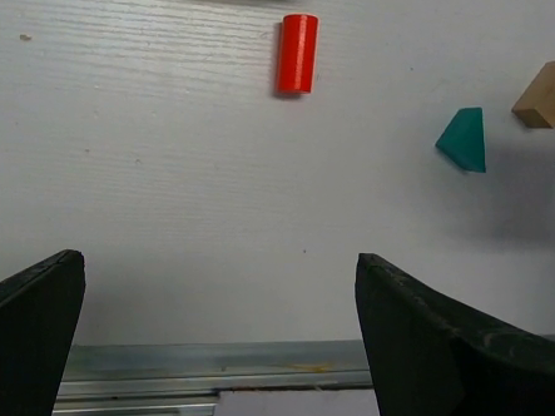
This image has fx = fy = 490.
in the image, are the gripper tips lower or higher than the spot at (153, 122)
lower
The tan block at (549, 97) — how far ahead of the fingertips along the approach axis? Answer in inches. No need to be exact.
9in
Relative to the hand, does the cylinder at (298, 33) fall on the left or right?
right
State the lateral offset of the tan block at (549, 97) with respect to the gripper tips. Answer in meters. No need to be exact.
right by 0.24m
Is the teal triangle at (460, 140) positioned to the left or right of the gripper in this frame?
right
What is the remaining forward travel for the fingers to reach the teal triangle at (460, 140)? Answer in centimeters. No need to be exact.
19cm
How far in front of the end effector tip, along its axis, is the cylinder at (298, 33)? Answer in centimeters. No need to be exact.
21cm
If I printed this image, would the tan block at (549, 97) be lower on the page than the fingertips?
no
